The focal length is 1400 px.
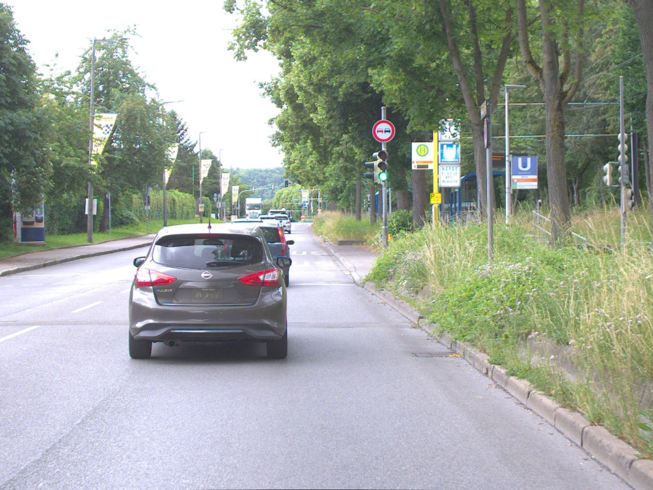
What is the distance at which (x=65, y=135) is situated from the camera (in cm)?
5904

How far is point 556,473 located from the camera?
28.1ft

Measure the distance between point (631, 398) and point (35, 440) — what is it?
13.7 feet

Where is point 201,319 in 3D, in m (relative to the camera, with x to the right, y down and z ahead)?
(-1.31, 0.77, 14.58)

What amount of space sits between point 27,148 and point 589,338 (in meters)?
39.8

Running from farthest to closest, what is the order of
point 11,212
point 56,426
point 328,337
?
point 11,212
point 328,337
point 56,426

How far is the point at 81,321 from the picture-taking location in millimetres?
21713

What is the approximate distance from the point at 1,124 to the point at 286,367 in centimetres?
3321

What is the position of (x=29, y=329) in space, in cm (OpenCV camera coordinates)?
(-431, 122, 2024)

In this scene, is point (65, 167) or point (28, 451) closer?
point (28, 451)

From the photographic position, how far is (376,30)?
30348 millimetres

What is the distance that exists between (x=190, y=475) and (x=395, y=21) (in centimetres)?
2293

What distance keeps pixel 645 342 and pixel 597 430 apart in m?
0.68

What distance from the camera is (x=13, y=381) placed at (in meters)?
13.5

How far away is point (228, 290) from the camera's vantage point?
48.0ft

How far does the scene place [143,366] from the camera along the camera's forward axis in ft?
49.2

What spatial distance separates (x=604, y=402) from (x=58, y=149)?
50264mm

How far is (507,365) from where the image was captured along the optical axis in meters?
13.8

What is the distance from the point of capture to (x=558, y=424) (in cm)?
1074

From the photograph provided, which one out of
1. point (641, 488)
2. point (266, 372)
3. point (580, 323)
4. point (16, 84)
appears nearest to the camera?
point (641, 488)

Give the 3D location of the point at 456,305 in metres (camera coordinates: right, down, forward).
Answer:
(1.83, 0.85, 19.73)

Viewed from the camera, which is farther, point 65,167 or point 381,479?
point 65,167

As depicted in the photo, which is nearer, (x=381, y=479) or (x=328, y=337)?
(x=381, y=479)
